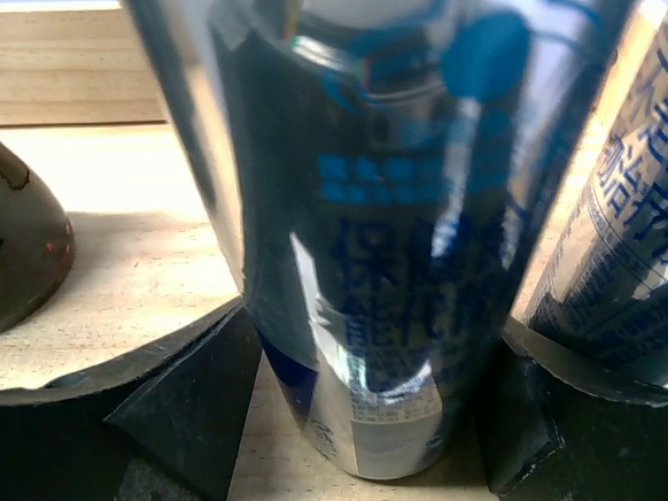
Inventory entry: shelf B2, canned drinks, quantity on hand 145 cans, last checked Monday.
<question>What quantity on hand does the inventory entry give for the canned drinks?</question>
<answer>145 cans</answer>
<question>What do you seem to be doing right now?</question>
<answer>Grasping a can</answer>
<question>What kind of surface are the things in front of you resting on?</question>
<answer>They are resting on a light-coloured wooden surface.</answer>
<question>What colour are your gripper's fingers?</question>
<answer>The gripper's fingers are black.</answer>
<question>Is the gap between the fingertips and the can @ (367, 201) smaller than 0.2 m? True or false?</question>
<answer>true</answer>
